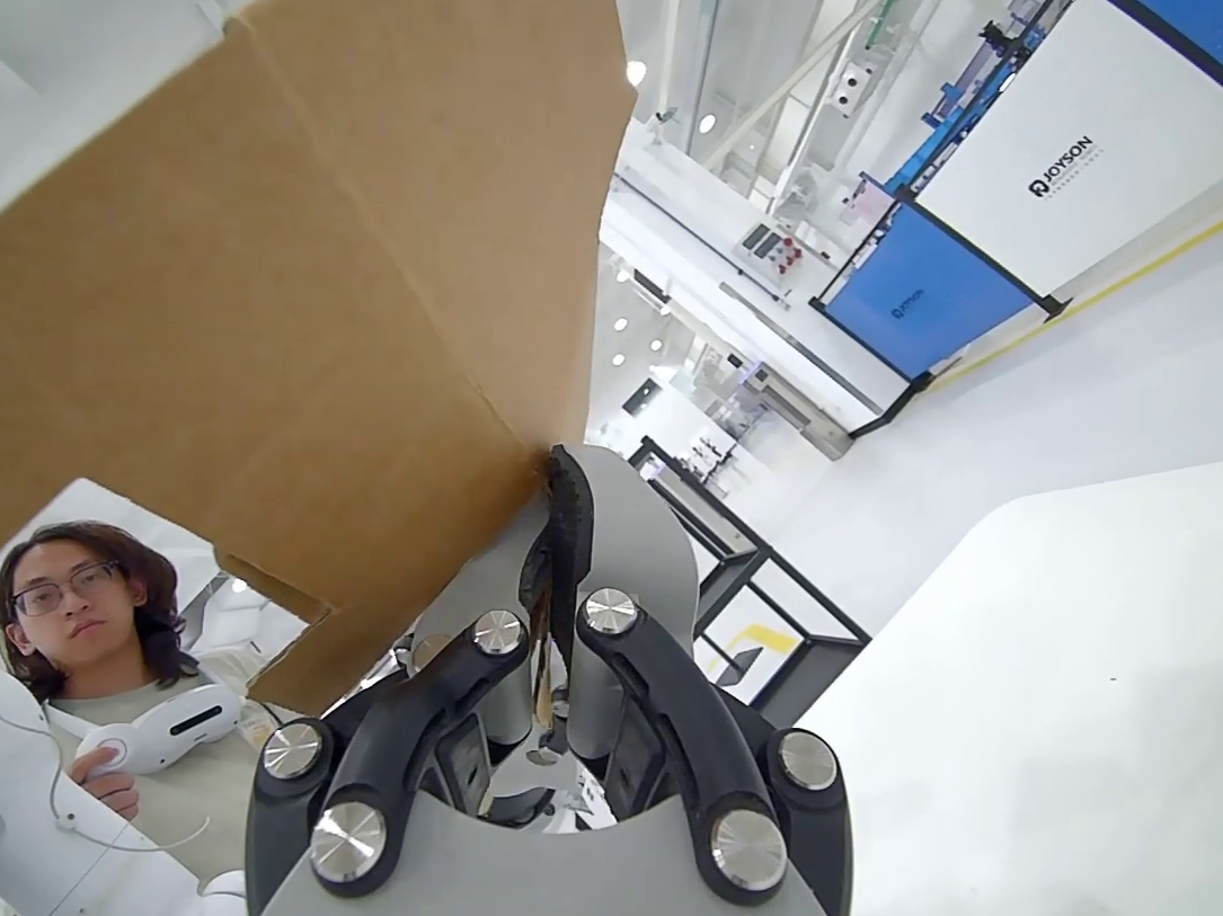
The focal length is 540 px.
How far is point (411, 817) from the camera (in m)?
0.06
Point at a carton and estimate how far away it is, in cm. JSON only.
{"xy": [273, 234], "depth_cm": 6.1}
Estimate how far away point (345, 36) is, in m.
0.06
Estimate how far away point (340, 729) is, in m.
0.08
